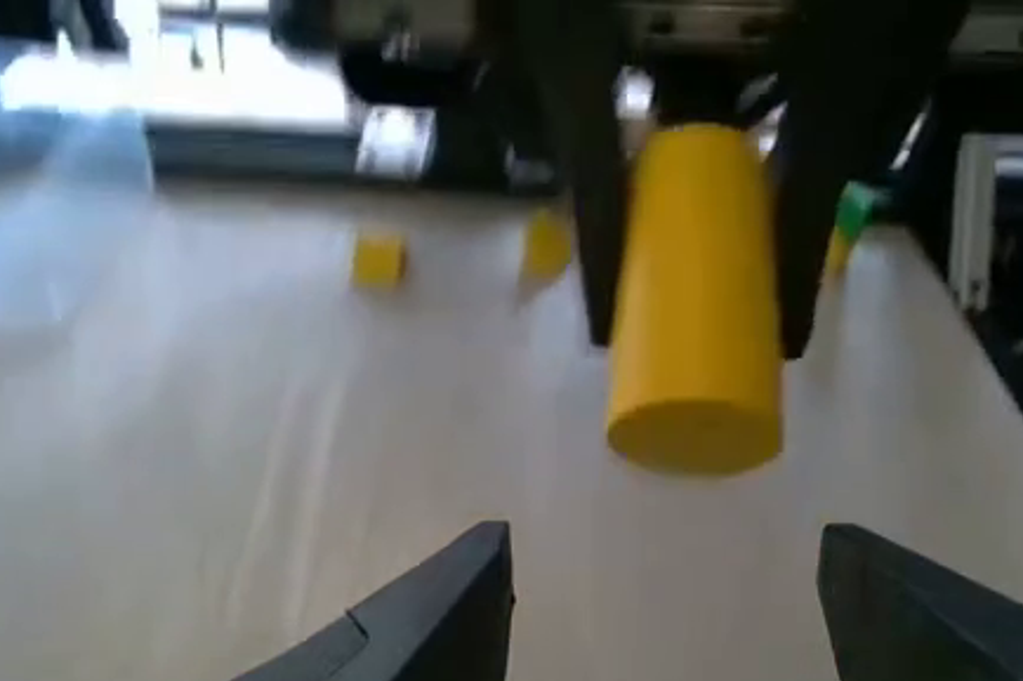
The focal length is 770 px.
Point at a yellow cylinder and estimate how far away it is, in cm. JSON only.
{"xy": [694, 401], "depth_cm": 12.0}
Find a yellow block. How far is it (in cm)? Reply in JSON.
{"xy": [378, 262], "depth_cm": 49.4}
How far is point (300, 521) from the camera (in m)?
0.37
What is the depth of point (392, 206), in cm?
55.5
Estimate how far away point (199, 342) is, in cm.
44.0
